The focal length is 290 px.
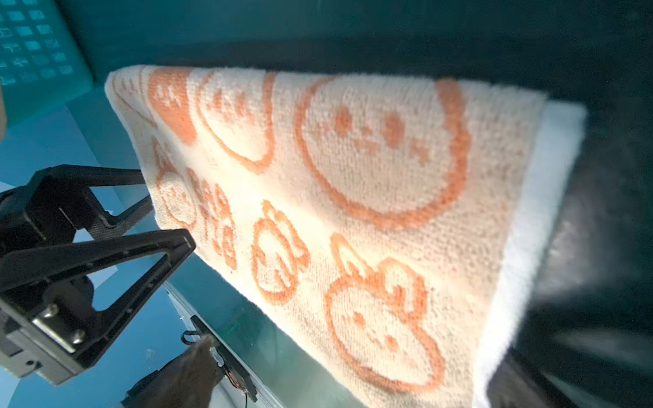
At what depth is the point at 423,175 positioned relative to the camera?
0.073 m

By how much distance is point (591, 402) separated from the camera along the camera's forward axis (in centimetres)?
8.1

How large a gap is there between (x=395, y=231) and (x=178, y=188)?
0.166 metres

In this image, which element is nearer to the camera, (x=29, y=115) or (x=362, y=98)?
(x=362, y=98)

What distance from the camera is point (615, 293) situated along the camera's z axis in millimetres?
64

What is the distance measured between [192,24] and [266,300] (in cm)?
13.6

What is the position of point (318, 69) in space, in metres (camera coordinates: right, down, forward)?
(-0.002, -0.041, 0.094)

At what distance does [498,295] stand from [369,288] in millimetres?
43

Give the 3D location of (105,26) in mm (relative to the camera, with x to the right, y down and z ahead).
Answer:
(-158, -119, 214)

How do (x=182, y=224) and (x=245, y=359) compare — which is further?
(x=245, y=359)

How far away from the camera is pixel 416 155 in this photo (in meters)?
0.072

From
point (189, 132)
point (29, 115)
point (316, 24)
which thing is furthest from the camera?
point (29, 115)

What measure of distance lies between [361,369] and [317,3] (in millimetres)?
132

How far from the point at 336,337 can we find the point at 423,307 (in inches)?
2.19

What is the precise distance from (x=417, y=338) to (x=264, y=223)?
0.080 metres

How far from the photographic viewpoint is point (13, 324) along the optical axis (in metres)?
0.151

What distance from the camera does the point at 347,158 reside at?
8.6 cm

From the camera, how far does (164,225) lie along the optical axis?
240 millimetres

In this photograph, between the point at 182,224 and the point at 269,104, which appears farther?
the point at 182,224

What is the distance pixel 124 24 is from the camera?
0.188 m

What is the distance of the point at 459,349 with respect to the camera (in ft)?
0.298

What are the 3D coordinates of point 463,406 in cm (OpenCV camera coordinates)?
(4.7, 6.5, 10.1)

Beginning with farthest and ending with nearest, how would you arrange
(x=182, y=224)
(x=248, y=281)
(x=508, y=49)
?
(x=182, y=224) > (x=248, y=281) > (x=508, y=49)
